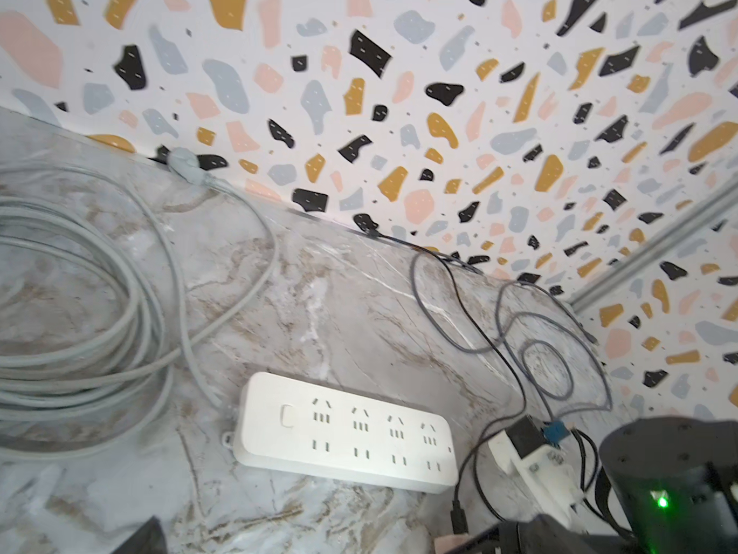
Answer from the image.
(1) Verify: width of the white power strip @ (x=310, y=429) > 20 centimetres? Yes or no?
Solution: no
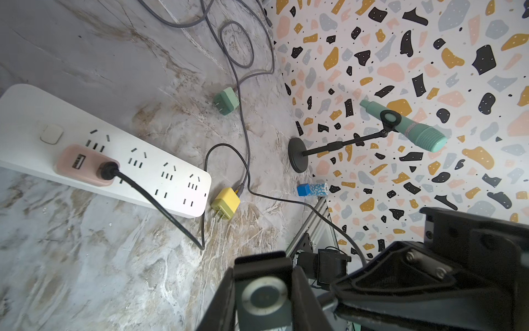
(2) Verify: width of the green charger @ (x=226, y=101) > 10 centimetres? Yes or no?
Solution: no
